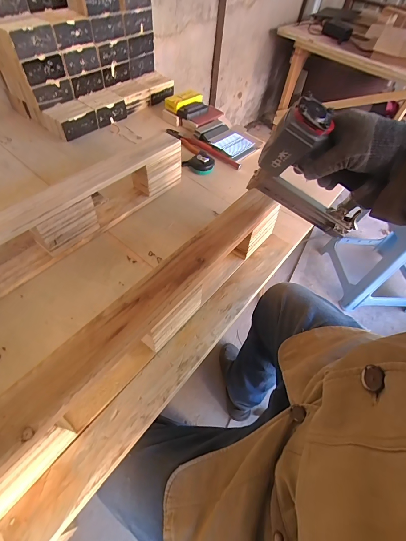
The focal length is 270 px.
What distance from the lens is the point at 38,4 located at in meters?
0.69

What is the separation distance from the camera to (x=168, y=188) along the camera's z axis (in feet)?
2.37

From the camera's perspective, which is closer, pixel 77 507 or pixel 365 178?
pixel 77 507

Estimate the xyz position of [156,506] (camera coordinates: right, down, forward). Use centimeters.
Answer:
(-6.9, 35.1, 40.3)

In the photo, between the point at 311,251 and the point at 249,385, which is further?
the point at 311,251

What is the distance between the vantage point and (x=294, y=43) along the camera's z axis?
1380mm

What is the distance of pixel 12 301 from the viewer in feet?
1.63

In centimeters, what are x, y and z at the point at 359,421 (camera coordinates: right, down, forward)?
(12.4, 11.9, 21.3)

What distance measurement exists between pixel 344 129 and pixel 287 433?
0.42 meters

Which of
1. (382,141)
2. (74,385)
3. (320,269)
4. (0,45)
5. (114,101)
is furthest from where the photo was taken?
(320,269)

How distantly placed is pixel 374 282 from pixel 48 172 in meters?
1.21

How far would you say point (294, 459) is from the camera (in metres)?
0.33

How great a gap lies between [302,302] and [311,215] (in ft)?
0.78

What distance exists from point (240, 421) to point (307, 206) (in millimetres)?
765

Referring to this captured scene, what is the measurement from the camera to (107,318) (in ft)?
1.20

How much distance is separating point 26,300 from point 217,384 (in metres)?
0.72

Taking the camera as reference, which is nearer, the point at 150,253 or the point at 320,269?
the point at 150,253

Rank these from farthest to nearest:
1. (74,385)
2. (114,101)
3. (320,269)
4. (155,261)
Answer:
1. (320,269)
2. (114,101)
3. (155,261)
4. (74,385)

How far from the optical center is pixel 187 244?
463 mm

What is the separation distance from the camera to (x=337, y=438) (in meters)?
0.22

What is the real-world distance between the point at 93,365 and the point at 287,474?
10.52 inches

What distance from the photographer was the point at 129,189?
684 millimetres

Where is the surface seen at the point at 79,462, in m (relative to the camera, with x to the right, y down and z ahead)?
(-0.162, 0.251, 0.354)
